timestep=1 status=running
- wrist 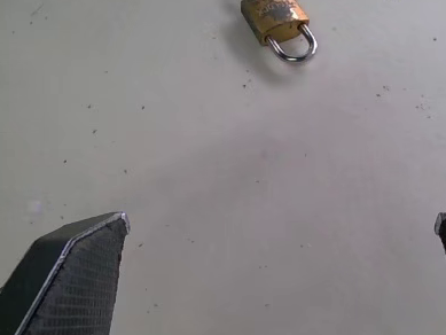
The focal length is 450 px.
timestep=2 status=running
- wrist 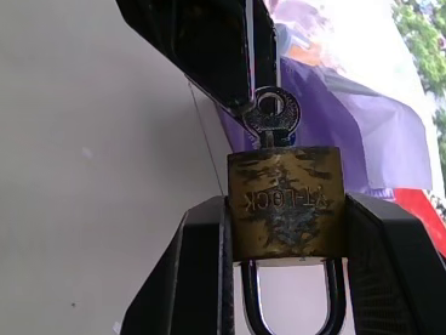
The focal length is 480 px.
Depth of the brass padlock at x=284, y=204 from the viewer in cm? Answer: 9 centimetres.
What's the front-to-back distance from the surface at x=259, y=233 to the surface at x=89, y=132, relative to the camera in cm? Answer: 17 centimetres.
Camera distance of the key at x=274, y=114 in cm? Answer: 11 centimetres.
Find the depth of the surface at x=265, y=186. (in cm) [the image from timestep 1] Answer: 17 centimetres.
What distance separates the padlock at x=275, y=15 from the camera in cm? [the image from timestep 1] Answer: 21 centimetres.
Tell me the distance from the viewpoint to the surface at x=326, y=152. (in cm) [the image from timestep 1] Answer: 18 centimetres.
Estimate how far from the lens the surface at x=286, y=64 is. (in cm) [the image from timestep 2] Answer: 30 centimetres.
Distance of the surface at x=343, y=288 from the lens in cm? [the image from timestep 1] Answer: 15 centimetres.
